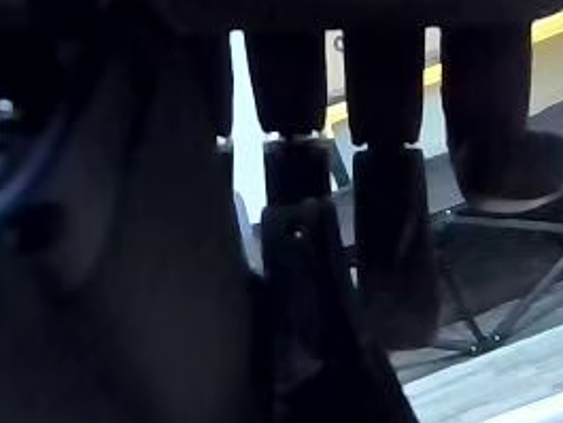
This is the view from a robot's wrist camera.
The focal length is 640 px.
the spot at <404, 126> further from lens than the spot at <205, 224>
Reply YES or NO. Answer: YES.
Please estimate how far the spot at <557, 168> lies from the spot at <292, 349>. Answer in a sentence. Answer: I'd say 2.6 inches.
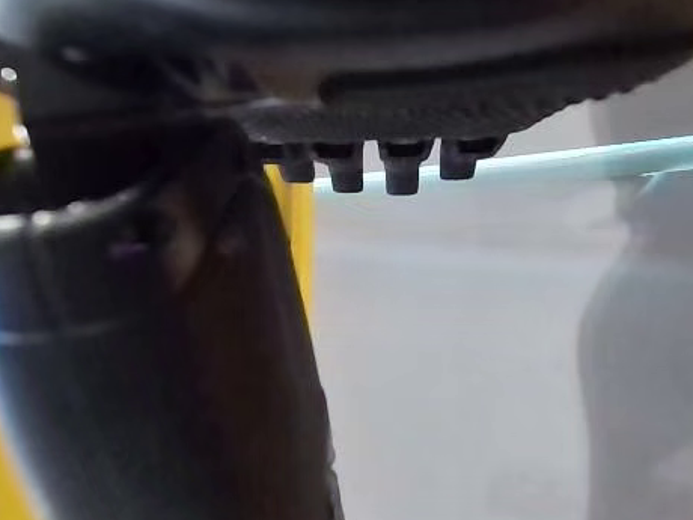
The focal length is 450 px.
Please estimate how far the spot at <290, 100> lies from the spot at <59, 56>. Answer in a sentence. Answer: I'd say 1.2 inches.
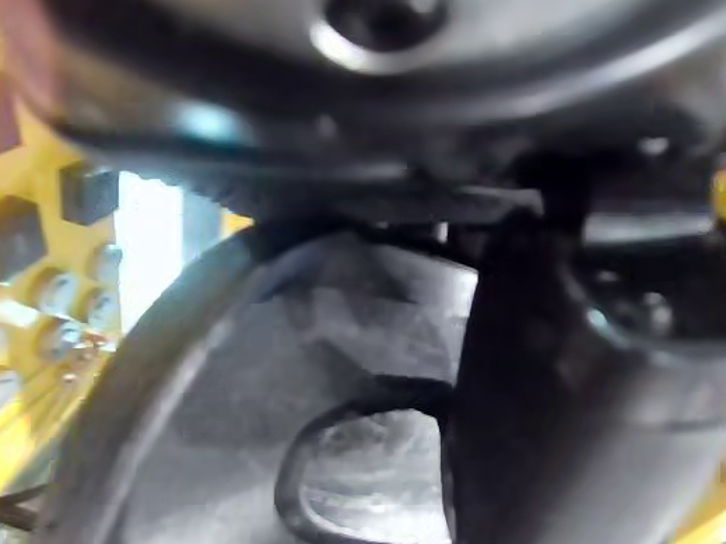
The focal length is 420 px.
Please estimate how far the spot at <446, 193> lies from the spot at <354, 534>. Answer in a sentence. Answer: I'd say 3.2 inches.
